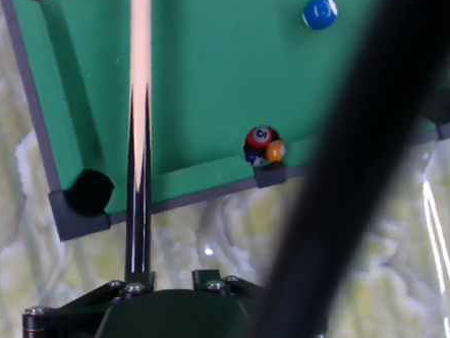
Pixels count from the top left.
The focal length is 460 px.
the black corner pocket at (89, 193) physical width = 0.030 metres
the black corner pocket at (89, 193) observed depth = 0.367 metres
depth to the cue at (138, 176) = 0.341 metres
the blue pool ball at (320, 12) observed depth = 0.355 metres
